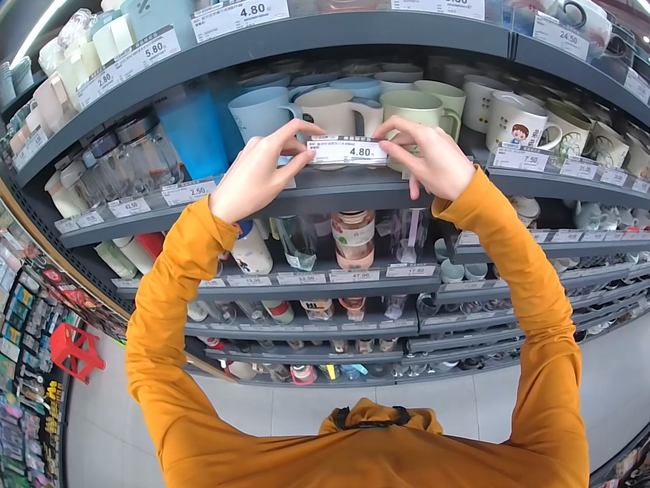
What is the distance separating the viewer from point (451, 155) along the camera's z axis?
0.806 feet

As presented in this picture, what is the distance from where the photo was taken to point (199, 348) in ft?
3.493

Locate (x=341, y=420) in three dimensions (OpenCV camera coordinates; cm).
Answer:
(3.3, 38.3, 49.2)

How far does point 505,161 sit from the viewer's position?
301mm

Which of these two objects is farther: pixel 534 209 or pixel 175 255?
pixel 534 209

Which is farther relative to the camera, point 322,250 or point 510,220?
point 322,250

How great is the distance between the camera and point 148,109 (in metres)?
0.336

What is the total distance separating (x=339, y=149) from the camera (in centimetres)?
31.9

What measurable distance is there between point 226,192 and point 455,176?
23.5 cm

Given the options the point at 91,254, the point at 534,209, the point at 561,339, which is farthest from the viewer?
the point at 91,254

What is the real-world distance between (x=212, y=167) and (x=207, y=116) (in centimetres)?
7.8

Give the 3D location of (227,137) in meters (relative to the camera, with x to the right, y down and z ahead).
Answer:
(-0.146, -0.160, 0.361)

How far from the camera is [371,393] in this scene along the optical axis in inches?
52.01

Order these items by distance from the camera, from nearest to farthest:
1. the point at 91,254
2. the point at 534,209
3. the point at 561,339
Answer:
the point at 561,339 < the point at 534,209 < the point at 91,254

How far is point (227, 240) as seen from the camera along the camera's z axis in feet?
0.870

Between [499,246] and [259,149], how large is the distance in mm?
284

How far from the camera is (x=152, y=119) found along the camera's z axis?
0.330m

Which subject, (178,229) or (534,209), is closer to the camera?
(178,229)

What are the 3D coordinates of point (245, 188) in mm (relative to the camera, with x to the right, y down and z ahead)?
(-80, -56, 258)

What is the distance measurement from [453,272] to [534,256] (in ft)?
1.147

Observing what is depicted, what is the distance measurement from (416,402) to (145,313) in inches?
63.38

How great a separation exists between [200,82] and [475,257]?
0.608 metres

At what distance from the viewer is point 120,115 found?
1.224ft
